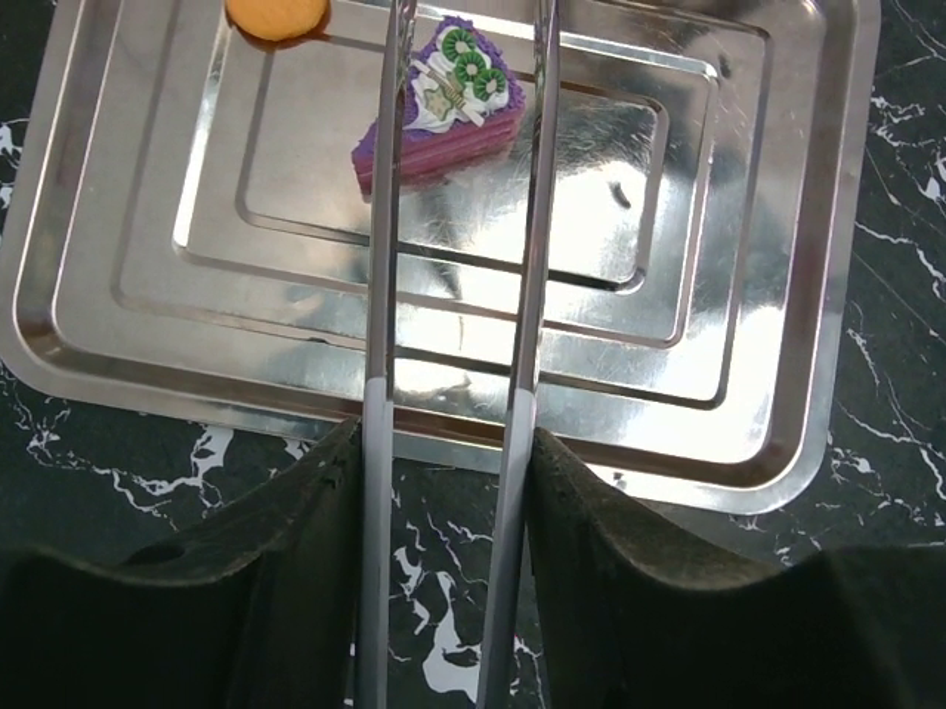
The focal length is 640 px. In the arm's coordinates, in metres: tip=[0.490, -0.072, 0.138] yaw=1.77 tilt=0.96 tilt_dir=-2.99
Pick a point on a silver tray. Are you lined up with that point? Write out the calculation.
Silver tray: pixel (107, 296)
Going straight down, the gripper lands at: (430, 427)
Gap right in the image ≈ -0.135 m
Gap up in the image ≈ 0.054 m
Image right, in the arm's axes = (cos(yaw), sin(yaw)) = (cos(1.77), sin(1.77)) = (-0.198, 0.980)
Image up, in the arm's axes = (-sin(yaw), cos(yaw)) = (-0.980, -0.198)
Move = gap right · image right + gap up · image up = -0.135 · (-0.198, 0.980) + 0.054 · (-0.980, -0.198) = (-0.026, -0.143) m
Goal = tip + move = (0.490, -0.072) + (-0.026, -0.143) = (0.464, -0.215) m
Distance to move = √((-0.026)² + (-0.143)²) = 0.145 m
Lined up (within 0.02 m)? 0.145 ≥ 0.02, so no
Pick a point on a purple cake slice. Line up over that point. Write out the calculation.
Purple cake slice: pixel (439, 111)
Going straight down, the gripper lands at: (430, 427)
Gap right in the image ≈ 0.002 m
Gap up in the image ≈ 0.119 m
Image right, in the arm's axes = (cos(yaw), sin(yaw)) = (cos(1.77), sin(1.77)) = (-0.198, 0.980)
Image up, in the arm's axes = (-sin(yaw), cos(yaw)) = (-0.980, -0.198)
Move = gap right · image right + gap up · image up = 0.002 · (-0.198, 0.980) + 0.119 · (-0.980, -0.198) = (-0.117, -0.022) m
Goal = tip + move = (0.490, -0.072) + (-0.117, -0.022) = (0.373, -0.094) m
Distance to move = √((-0.117)² + (-0.022)²) = 0.119 m
Lined up to begin with (within 0.02 m)? 0.119 ≥ 0.02, so no
